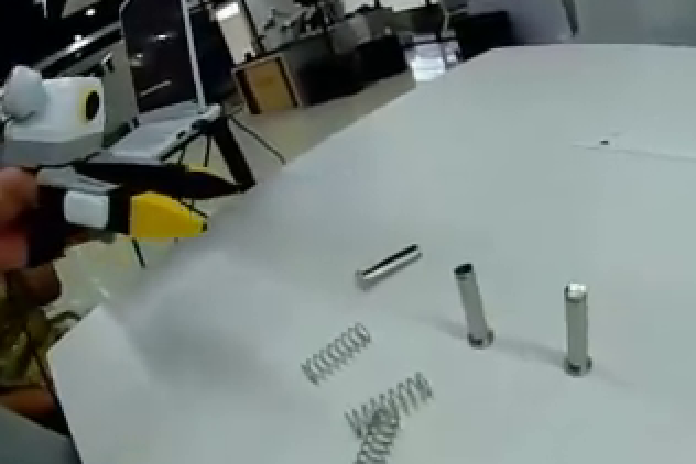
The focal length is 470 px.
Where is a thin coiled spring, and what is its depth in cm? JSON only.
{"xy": [353, 339], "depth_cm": 34.2}
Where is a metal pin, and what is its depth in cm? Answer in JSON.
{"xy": [481, 335], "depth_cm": 29.3}
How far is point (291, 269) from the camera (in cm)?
45.6
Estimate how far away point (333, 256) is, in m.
0.452
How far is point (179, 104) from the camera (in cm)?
58.5
